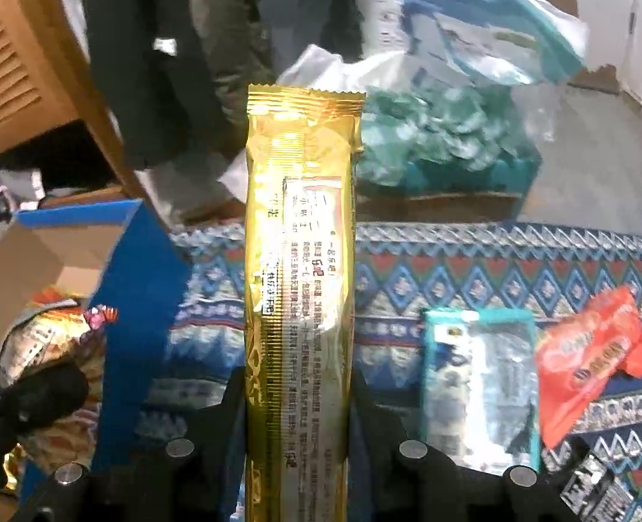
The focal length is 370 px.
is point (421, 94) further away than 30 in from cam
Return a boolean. False
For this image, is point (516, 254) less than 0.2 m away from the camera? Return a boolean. False
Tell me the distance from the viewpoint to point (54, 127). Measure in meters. 0.628 m.
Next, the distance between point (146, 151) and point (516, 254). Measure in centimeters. 55.8 cm.
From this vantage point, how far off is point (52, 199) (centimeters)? 85.0 cm.
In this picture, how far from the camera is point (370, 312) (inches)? 12.8 in.
